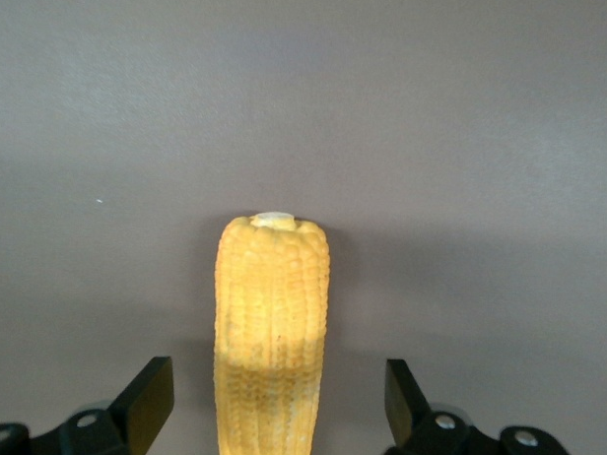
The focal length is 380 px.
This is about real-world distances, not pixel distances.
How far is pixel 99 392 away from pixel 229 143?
152 mm

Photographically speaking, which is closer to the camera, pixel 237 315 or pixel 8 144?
pixel 237 315

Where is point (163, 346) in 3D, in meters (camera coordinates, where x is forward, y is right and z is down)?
(0.203, -0.075, 0.063)

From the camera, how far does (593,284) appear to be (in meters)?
0.201

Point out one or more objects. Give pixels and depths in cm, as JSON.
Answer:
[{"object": "cob", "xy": [272, 318], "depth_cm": 15.8}]

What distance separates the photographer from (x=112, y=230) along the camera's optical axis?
0.637 feet

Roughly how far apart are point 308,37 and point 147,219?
12.0cm

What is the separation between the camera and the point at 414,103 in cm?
18.7

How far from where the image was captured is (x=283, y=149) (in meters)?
0.190

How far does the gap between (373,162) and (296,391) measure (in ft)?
0.375

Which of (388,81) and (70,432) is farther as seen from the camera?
(388,81)

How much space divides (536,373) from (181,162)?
0.730ft

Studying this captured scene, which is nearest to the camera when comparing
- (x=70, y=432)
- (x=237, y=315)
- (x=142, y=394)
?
(x=70, y=432)

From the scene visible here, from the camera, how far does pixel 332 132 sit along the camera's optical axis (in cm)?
18.9

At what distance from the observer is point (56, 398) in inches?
8.13

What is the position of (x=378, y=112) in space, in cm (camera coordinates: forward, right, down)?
(18.8, 3.7, -5.7)

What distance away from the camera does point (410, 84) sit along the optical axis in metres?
0.186

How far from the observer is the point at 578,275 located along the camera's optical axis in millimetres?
201
